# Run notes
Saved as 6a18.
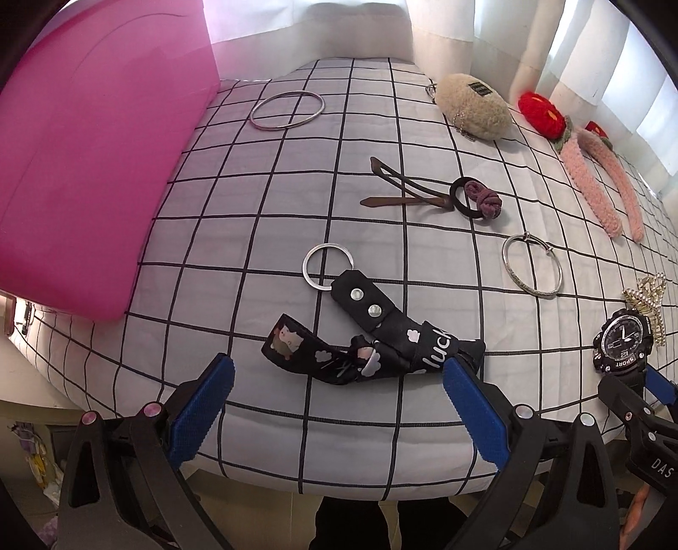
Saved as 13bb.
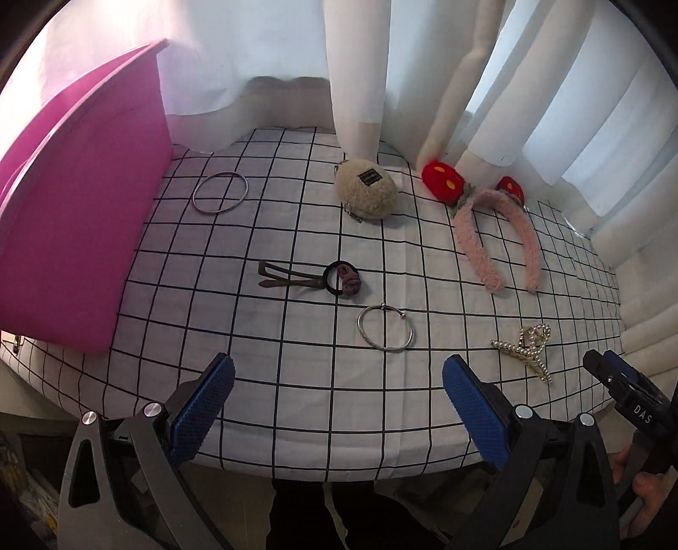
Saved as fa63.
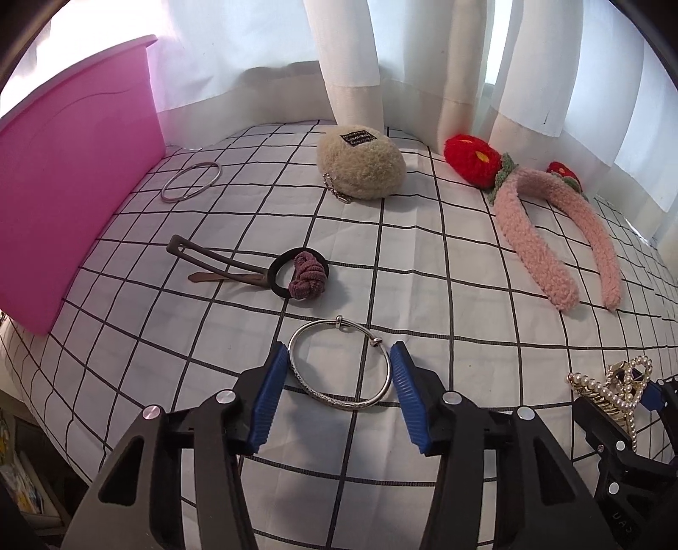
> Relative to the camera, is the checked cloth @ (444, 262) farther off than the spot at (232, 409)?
Yes.
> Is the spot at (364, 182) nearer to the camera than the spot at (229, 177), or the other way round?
The spot at (364, 182).
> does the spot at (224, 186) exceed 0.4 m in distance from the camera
No.
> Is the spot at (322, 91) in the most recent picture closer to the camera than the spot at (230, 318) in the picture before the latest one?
No.
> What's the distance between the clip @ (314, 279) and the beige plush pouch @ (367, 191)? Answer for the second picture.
0.108 m.
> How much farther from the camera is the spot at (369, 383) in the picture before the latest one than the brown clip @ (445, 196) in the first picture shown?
0.059 m.
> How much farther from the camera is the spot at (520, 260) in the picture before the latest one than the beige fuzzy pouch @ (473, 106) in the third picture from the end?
0.152 m.
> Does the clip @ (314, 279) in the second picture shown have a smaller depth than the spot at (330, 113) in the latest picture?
Yes.
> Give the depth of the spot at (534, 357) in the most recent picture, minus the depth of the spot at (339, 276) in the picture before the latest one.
-0.137 m.
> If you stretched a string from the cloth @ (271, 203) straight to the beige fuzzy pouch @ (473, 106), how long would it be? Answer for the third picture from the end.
0.183 m.
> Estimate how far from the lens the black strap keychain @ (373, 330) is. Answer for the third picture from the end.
0.132 m.
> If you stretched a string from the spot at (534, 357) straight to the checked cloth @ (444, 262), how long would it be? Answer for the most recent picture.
0.087 m.
